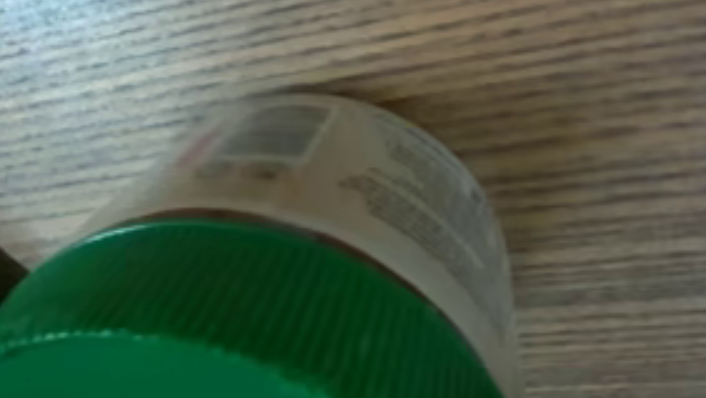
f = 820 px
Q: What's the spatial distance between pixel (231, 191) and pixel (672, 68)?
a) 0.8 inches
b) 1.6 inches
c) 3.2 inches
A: c)
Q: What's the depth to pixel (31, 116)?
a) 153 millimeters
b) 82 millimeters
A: a)
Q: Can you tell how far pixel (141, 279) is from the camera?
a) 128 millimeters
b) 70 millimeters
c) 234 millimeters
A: b)
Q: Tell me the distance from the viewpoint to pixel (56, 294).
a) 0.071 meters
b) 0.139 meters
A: a)
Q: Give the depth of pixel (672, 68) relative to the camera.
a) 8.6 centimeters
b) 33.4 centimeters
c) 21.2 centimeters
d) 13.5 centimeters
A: d)
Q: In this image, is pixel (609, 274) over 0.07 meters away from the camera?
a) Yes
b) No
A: a)
